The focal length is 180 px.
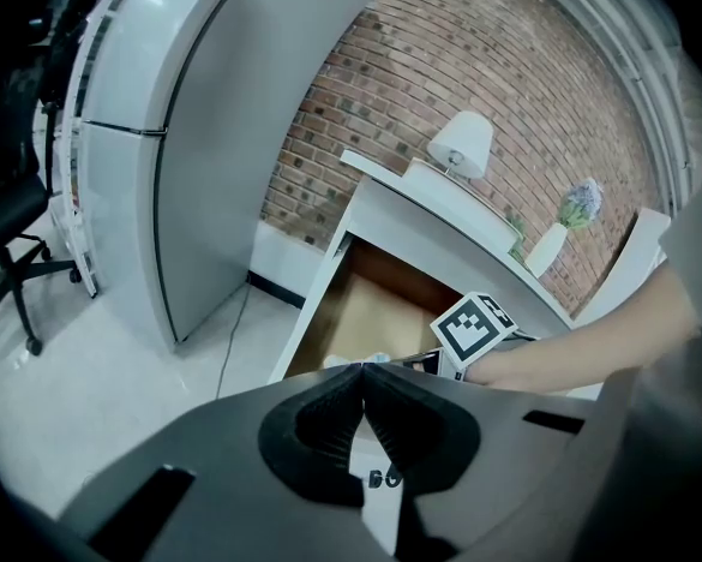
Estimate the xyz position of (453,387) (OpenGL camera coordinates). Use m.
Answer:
(0.047, -0.049, -0.070)

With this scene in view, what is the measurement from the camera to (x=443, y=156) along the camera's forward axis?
521 mm

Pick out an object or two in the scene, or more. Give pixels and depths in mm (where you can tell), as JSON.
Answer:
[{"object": "drawer", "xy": [361, 315], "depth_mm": 355}, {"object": "lamp", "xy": [463, 141], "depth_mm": 407}, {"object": "office chair", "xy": [7, 251]}, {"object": "grey cabinet", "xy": [210, 131]}]

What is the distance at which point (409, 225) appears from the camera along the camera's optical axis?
0.235 m

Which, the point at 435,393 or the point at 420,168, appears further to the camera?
the point at 420,168

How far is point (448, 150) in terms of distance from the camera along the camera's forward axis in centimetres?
47.0

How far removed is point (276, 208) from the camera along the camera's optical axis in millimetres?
779

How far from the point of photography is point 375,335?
0.341 metres

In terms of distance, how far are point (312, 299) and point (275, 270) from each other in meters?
0.736

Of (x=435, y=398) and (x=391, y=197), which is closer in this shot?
(x=435, y=398)

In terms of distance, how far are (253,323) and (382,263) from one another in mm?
687

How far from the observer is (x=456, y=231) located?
22.2cm

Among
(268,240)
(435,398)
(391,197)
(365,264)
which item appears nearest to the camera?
(435,398)

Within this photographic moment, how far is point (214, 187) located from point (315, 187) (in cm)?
41.7

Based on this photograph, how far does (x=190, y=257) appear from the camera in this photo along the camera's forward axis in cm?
43.2

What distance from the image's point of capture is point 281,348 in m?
0.737

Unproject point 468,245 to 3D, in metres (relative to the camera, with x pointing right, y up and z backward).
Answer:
(0.168, 0.051, -0.228)

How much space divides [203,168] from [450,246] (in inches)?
21.88
